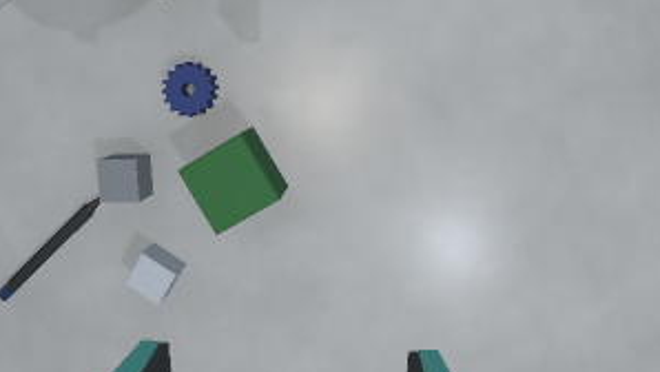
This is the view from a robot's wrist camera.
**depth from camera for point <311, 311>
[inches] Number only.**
14.7

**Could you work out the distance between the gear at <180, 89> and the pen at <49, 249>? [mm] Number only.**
141

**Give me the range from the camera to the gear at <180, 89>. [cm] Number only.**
33.8

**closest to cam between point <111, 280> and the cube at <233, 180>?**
cube at <233, 180>

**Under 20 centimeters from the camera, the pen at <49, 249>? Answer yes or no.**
no

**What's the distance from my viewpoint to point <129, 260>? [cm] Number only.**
37.3

